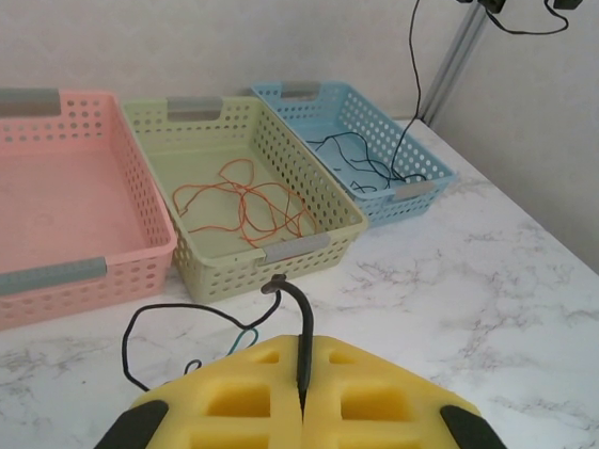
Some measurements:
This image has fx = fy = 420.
how much deeper in the frame is the spot at (355, 144) than the spot at (159, 217)
a) 188 mm
b) 347 mm
Answer: b
i need the depth for the spot at (95, 352)
a) 253 mm
b) 374 mm
Answer: b
Tell me how far into the scene the spot at (107, 298) sits, measured from the camera.
a) 87 mm
b) 145 mm
c) 239 mm
d) 396 mm
Answer: d
What distance separates the spot at (319, 317) from the camera?
a) 3925 mm
b) 951 mm
c) 468 mm
d) 1932 mm
Answer: c
